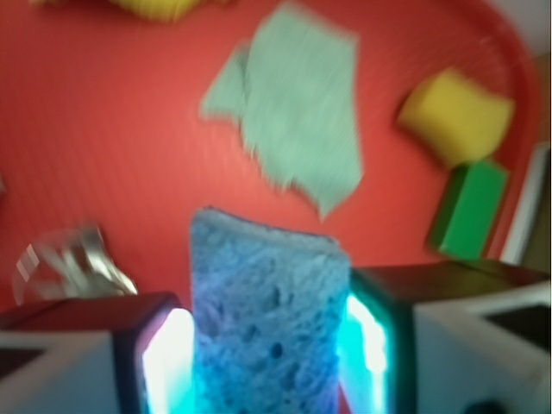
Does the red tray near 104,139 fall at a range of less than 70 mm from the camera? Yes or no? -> no
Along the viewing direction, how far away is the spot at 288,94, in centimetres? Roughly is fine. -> 18 cm
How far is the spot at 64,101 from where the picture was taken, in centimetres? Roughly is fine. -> 16 cm
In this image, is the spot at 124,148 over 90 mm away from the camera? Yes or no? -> yes
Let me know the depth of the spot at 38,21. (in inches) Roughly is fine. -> 6 in
